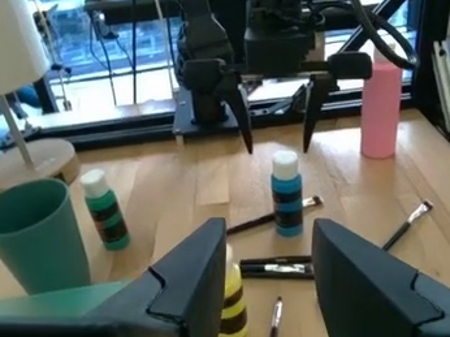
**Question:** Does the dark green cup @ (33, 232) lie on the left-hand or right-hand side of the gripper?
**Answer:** left

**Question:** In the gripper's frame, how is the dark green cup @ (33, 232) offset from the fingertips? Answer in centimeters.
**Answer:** left 18.2 centimeters, down 12.7 centimeters and forward 22.7 centimeters

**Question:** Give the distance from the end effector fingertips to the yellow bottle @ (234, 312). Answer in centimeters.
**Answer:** roughly 28.1 centimeters

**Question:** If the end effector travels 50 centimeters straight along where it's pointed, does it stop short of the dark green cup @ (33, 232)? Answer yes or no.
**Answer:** no

